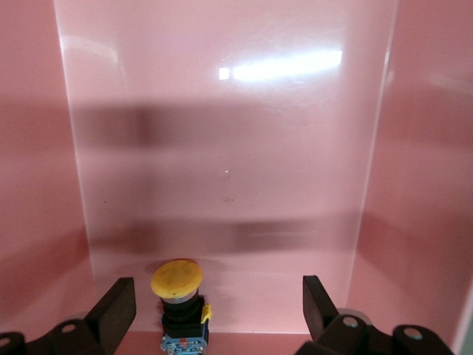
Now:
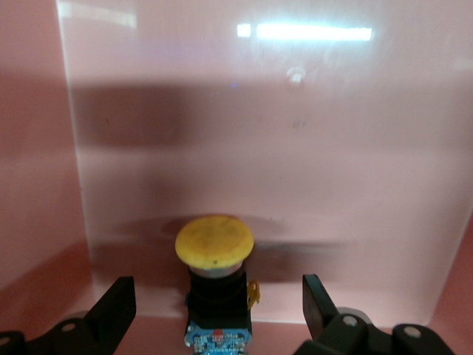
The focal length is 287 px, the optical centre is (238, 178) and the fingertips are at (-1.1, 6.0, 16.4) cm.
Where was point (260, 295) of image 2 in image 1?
[211, 313]
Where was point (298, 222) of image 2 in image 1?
[237, 262]
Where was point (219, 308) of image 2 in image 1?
[182, 323]
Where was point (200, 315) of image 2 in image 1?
[170, 329]
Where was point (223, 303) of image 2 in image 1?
[184, 320]
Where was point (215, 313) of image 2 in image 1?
[179, 327]
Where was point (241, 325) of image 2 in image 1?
[198, 335]
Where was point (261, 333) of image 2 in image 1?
[214, 340]
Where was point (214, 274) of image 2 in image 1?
[177, 301]
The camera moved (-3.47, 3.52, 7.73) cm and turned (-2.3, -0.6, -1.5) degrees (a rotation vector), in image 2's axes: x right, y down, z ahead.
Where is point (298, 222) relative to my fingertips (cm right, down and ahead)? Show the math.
In image 1: (237, 262)
Lens distortion: small
Corrected for the turn = (237, 262) rotated by (2.3, 0.6, 1.5) degrees = (238, 250)
Shift in x = 238 - 298 = -60 px
Pixels from centre = 238 - 238 = 0 px
Depth = (focal length * move right - pixels from centre * move ahead) / shift = (287 * (-3.47) - 0 * 7.73) / (-60) = (-995.89 - 0) / (-60) = -995.89 / (-60) = 16.6 cm
Right of the camera = (x - centre x) * depth / focal length = (298 - 238) * 16.6 / 287 = 3.5 cm
Down from the camera = (y - centre y) * depth / focal length = (222 - 178) * 16.6 / 287 = 2.5 cm
Offset = (right, down, depth) - fingertips = (3.5, 2.5, 16.6) - (-1.1, 6.0, 16.4) = (4.6, -3.5, 0.2) cm
Between the fingers? no
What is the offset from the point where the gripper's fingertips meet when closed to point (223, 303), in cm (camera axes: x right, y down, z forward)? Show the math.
In image 1: (184, 320)
Lens distortion: small
Corrected for the turn = (184, 320) rotated by (2.3, 0.6, 1.5) degrees = (185, 304)
Shift in x = 185 - 223 = -38 px
Pixels from centre = 185 - 238 = -53 px
Depth = (focal length * move right - pixels from centre * move ahead) / shift = (287 * (-3.47) - (-53) * 7.73) / (-38) = (-995.89 - (-409.69)) / (-38) = -586.2 / (-38) = 15.4 cm
Right of the camera = (x - centre x) * depth / focal length = (223 - 238) * 15.4 / 287 = -0.8 cm
Down from the camera = (y - centre y) * depth / focal length = (303 - 178) * 15.4 / 287 = 6.7 cm
Offset = (right, down, depth) - fingertips = (-0.8, 6.7, 15.4) - (-1.1, 6.0, 16.4) = (0.3, 0.7, -1.0) cm
Between the fingers? yes
